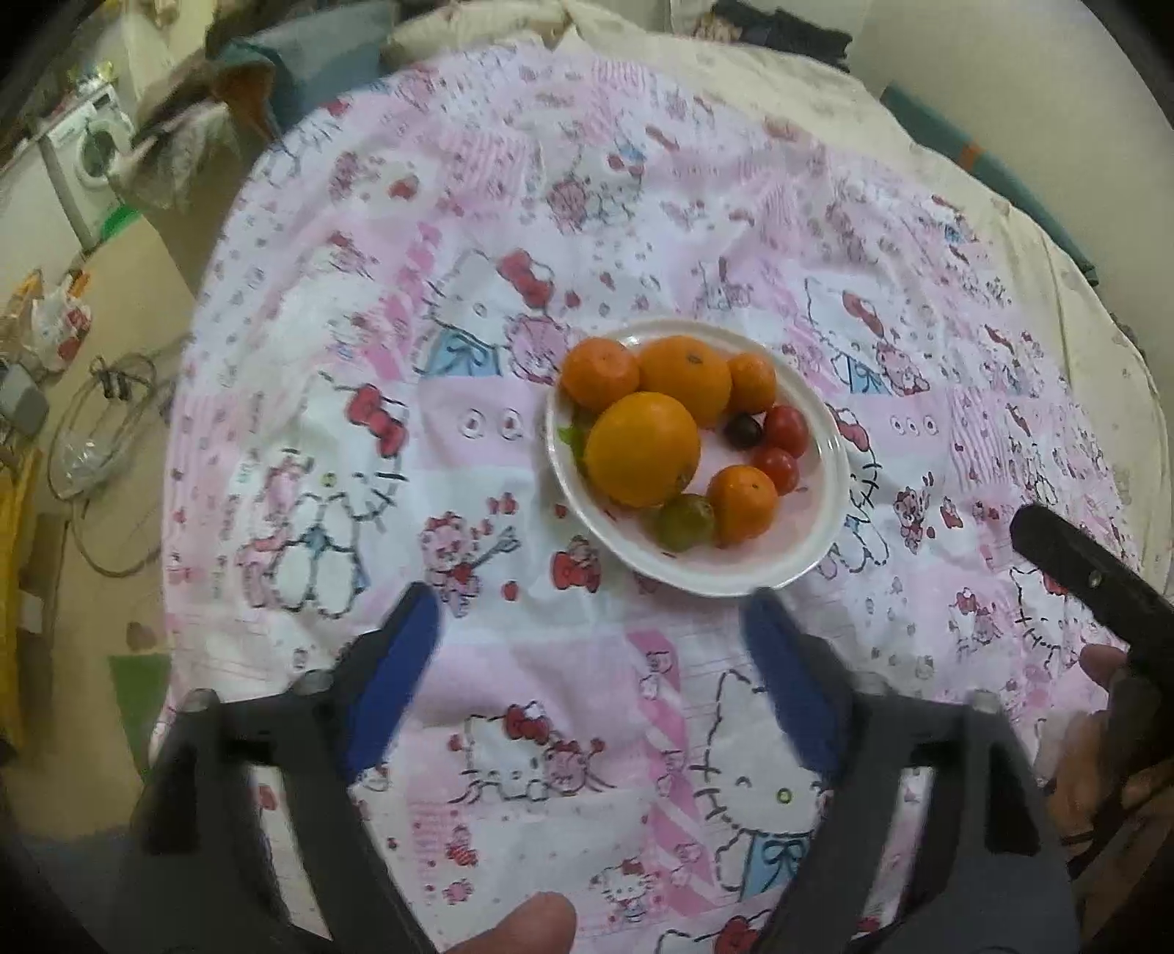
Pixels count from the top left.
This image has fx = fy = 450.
To approach the white plate located at [808, 518], should a gripper at the image's centre head right or left in the picture?
A. left B. right
B
After a horizontal flip (left swapped with right), which half of the image would the part of the pink cartoon cloth located at [409, 269] be in, right or left?
A. left B. right
B
